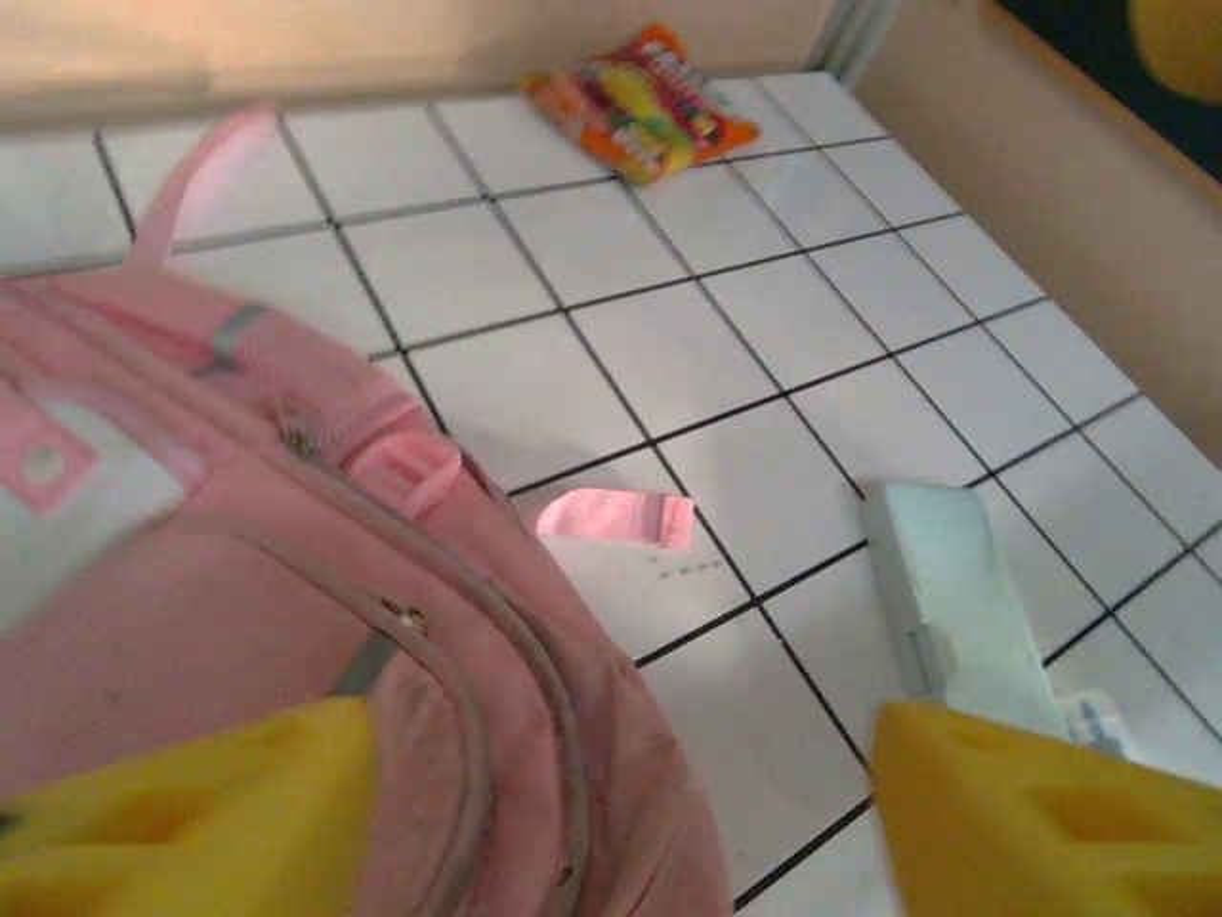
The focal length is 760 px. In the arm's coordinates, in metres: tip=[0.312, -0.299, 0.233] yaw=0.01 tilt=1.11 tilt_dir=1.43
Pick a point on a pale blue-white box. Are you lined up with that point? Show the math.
Pale blue-white box: at (946, 602)
Where the gripper would land if lowered straight down: (457, 886)
Offset right in the picture ≈ 0.230 m
Offset up in the picture ≈ 0.135 m
Picture right, in the arm's axes = (cos(yaw), sin(yaw)) = (cos(0.01), sin(0.01)) = (1.000, 0.010)
Picture up, in the arm's axes = (-sin(yaw), cos(yaw)) = (-0.010, 1.000)
Move = offset right × picture right + offset up × picture up = 0.230 × (1.000, 0.010) + 0.135 × (-0.010, 1.000) = (0.229, 0.137) m
Goal = tip + move = (0.312, -0.299) + (0.229, 0.137) = (0.541, -0.162) m
Length of the move = √(0.229² + 0.137²) = 0.267 m
Lined up (within 0.02 m)? 0.267 ≥ 0.02, so no
